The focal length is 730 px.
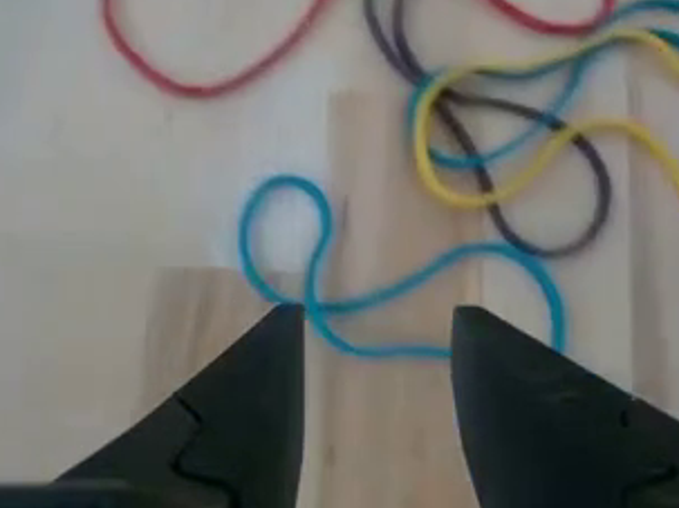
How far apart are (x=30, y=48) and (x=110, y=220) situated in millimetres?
47

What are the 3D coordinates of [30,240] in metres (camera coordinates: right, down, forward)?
(-0.074, -0.003, 0.170)

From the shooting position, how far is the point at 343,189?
18.7 cm

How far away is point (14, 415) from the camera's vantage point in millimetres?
168

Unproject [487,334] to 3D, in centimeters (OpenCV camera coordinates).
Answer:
(1.9, 1.0, 9.5)

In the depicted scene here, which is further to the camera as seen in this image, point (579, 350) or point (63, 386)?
point (579, 350)

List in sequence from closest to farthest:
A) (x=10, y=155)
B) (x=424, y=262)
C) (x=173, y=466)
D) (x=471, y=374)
(x=173, y=466) → (x=471, y=374) → (x=10, y=155) → (x=424, y=262)

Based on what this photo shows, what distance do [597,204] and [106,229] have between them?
13.1 cm

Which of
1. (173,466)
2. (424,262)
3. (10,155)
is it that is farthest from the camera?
(424,262)

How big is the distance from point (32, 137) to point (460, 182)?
109mm

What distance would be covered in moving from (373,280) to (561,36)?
8.8 centimetres

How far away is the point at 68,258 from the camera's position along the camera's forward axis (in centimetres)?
17.2

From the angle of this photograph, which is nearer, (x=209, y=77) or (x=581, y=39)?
(x=209, y=77)

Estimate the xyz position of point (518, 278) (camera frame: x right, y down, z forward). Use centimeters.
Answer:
(4.8, 0.6, 19.6)

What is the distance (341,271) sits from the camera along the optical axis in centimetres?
18.6

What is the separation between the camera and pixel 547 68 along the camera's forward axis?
0.202 meters

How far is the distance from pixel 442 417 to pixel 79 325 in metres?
0.093

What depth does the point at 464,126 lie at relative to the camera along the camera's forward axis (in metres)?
0.195

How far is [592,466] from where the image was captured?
6.5 centimetres

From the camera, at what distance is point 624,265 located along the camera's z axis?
0.667ft

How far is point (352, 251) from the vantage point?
18.7 cm

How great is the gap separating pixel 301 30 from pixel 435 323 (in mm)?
84

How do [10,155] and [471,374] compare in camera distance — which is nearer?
[471,374]
